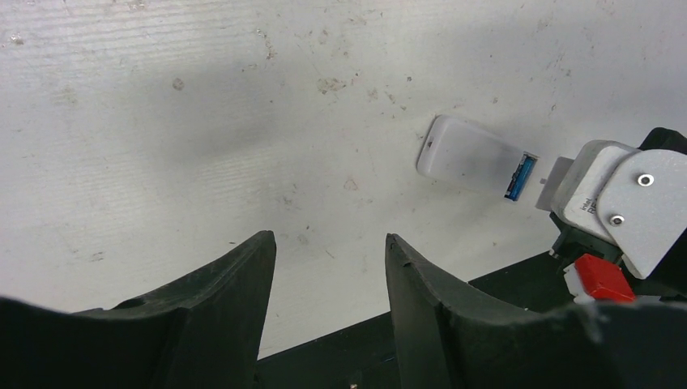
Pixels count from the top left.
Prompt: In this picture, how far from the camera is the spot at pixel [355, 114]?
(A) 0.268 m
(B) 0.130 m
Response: A

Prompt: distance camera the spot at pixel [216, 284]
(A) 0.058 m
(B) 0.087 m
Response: B

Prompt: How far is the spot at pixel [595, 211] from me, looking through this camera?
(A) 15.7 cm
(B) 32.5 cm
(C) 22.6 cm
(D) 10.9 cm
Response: A

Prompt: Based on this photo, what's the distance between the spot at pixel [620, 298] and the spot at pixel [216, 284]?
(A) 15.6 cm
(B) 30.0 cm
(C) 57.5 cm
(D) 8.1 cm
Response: A

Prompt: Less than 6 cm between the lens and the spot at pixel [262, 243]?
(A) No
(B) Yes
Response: A

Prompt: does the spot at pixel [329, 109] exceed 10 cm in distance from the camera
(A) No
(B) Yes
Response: B

